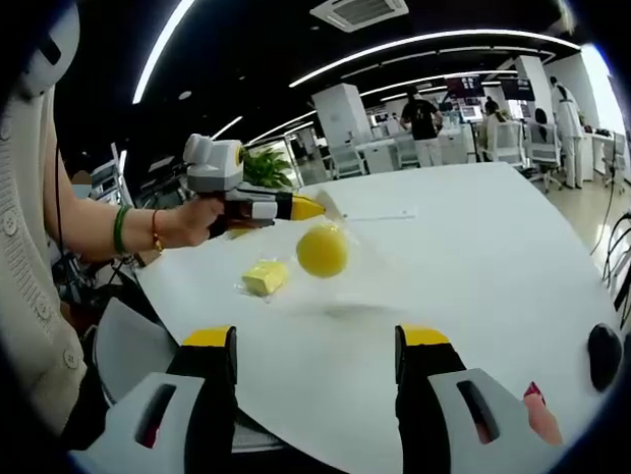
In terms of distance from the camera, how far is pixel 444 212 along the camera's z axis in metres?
0.507

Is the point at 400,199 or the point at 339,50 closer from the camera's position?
the point at 400,199

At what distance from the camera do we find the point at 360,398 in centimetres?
19.1

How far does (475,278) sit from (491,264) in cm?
5.0

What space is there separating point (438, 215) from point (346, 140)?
5.537m

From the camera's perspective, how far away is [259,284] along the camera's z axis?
44.4cm

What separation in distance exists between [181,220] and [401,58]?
5.890 meters

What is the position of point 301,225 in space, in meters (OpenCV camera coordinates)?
(-0.049, -0.040, 0.774)

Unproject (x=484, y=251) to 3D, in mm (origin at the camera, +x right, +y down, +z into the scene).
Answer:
(324, 29, 316)

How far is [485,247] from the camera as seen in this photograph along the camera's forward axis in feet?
1.064

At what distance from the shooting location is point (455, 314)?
0.789 ft

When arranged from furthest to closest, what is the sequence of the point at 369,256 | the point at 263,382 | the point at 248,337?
the point at 369,256 > the point at 248,337 > the point at 263,382

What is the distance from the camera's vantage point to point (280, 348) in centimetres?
30.1

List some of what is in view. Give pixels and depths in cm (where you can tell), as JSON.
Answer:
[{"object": "plant", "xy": [265, 166], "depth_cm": 91.0}, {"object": "round yellow silicone ball", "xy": [322, 250], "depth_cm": 29.6}, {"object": "black mouse", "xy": [604, 356]}, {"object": "small pale yellow block", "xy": [265, 277], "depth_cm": 43.3}, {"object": "white table", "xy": [476, 258], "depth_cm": 31.2}]

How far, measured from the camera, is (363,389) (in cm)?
20.0

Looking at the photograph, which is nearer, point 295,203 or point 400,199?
point 295,203

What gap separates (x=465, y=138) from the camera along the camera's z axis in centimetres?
232.3

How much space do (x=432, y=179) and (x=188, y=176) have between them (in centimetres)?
85.5
